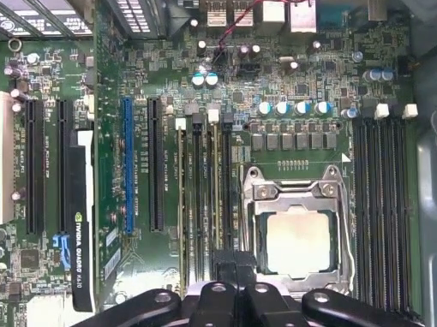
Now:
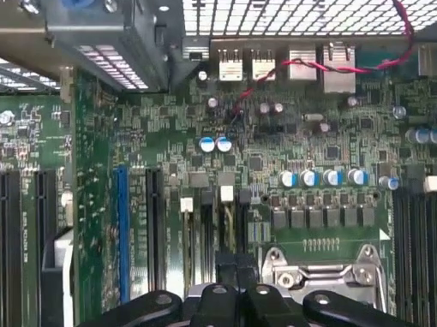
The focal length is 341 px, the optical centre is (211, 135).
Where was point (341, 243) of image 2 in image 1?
[310, 164]
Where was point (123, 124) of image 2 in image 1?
[129, 64]
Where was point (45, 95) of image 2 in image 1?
[65, 41]
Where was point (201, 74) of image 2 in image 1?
[193, 22]
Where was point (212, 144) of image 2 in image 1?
[201, 78]
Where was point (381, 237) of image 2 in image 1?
[343, 160]
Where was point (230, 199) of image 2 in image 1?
[216, 119]
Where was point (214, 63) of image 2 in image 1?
[203, 13]
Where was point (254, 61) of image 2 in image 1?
[236, 10]
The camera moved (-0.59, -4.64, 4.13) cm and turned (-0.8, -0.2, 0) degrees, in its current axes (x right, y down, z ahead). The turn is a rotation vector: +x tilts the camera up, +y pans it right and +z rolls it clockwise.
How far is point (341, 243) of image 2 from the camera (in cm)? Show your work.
In image 1: (310, 164)
Lens distortion: small
Corrected for the turn = (310, 164) rotated by (0.8, 0.2, 0) degrees = (311, 159)
Disparity in y = 159 - 243 = -84 px
Pixels from centre = 159 - 135 = 24 px
Depth = (focal length * move down - pixels from centre * move ahead) / disparity = (341 * (-4.64) - 24 * 4.13) / (-84) = (-1582.24 - 99.12) / (-84) = -1681.36 / (-84) = 20.0 cm
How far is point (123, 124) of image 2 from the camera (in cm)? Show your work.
In image 1: (129, 64)
Lens distortion: small
Corrected for the turn = (129, 64) rotated by (0.8, 0.2, 0) degrees = (130, 59)
Disparity in y = 59 - 124 = -65 px
Pixels from centre = 59 - 135 = -76 px
Depth = (focal length * move down - pixels from centre * move ahead) / disparity = (341 * (-4.64) - (-76) * 4.13) / (-65) = (-1582.24 - (-313.88)) / (-65) = -1268.36 / (-65) = 19.5 cm
